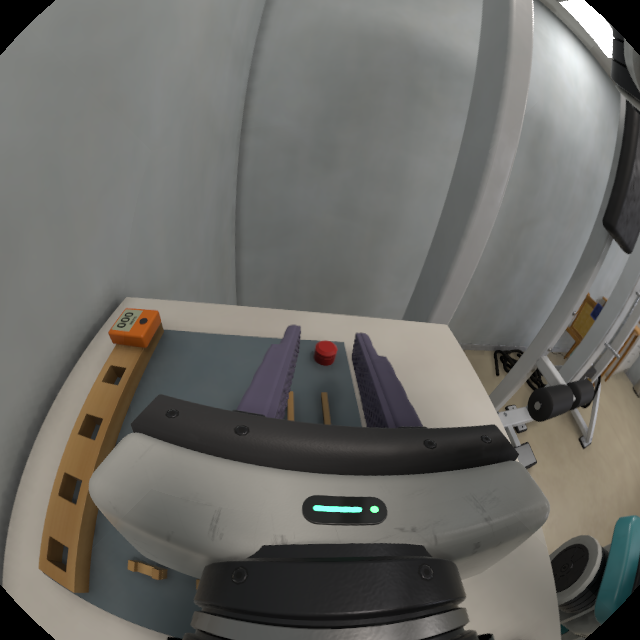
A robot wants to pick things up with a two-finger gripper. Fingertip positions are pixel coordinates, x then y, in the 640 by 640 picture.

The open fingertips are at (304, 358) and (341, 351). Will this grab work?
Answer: Yes

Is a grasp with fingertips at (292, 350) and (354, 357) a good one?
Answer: Yes

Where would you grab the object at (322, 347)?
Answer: [[304, 352], [344, 361]]

